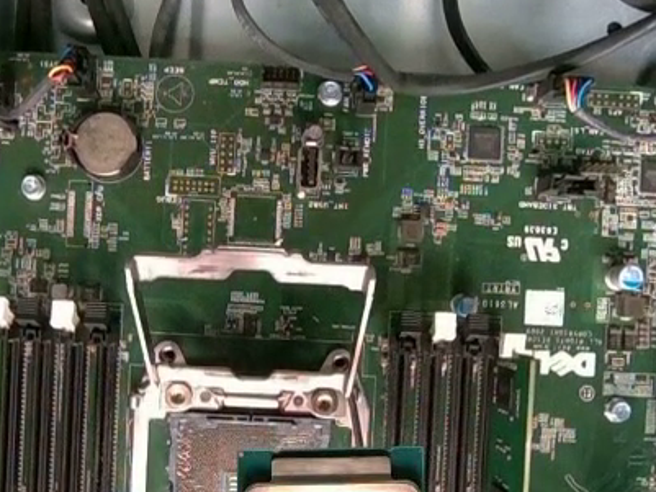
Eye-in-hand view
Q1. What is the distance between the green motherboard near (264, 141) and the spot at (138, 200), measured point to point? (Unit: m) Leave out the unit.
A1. 0.045

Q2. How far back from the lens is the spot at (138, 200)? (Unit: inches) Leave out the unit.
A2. 8.2

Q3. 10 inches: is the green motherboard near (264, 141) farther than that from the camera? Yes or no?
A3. no

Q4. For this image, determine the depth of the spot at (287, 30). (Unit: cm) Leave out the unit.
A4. 23.1

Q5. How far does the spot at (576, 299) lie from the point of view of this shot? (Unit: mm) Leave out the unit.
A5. 216

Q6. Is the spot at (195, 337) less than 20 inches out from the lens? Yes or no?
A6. yes

